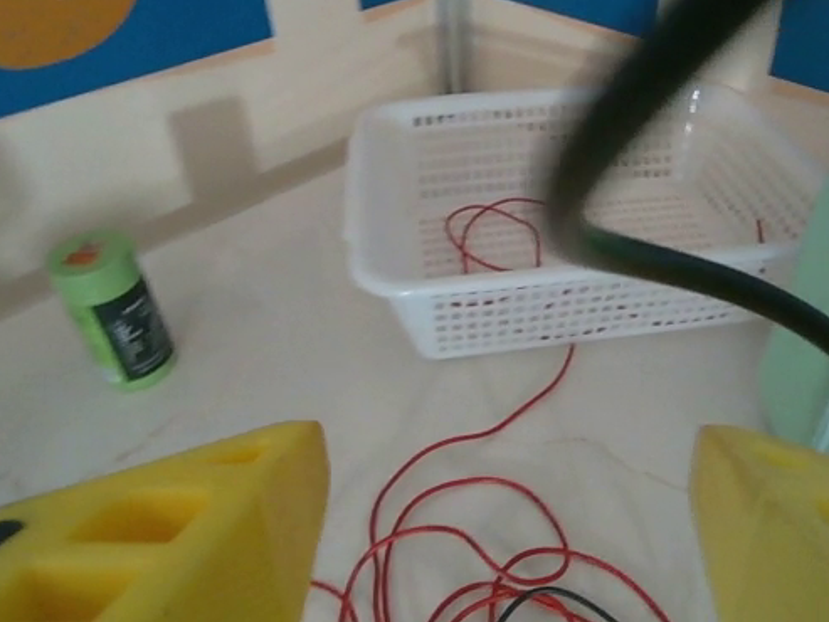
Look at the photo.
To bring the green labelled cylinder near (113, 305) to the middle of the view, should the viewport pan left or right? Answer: left
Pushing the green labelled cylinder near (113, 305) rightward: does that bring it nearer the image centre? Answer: yes
